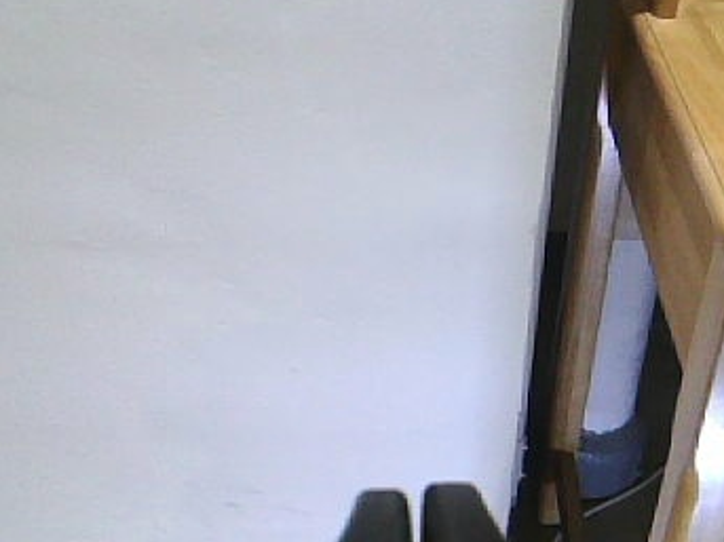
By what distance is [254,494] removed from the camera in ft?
3.451

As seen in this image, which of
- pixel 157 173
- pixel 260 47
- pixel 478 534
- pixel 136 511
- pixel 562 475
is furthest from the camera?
pixel 562 475

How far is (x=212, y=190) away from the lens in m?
0.852

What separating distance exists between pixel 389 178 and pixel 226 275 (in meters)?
0.170

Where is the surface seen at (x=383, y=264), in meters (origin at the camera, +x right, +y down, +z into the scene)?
(0.018, -0.005, 0.884)

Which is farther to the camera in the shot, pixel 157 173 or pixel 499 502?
pixel 499 502

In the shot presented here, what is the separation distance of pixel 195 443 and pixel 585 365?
472 millimetres

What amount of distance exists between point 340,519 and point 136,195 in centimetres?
41.2

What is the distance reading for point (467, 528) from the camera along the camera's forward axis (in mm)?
103

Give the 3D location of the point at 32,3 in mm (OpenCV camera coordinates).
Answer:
(-235, -192, 771)

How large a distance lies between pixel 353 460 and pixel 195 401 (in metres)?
0.164

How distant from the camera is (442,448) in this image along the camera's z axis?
3.287 feet

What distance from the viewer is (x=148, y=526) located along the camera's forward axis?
3.567ft

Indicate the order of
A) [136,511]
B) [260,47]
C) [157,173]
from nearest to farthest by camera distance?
[260,47] → [157,173] → [136,511]

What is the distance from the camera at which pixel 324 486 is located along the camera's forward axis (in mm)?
1041

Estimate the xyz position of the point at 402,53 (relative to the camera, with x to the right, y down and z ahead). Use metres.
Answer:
(0.030, -0.160, 0.775)

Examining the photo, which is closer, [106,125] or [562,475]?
[106,125]

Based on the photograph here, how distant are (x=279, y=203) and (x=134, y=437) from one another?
30.8 cm

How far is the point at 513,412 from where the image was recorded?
0.966m

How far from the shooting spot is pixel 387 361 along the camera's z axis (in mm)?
944

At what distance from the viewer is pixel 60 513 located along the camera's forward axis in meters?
1.083

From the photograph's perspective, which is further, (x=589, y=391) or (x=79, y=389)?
(x=589, y=391)

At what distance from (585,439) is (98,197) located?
2.431 ft
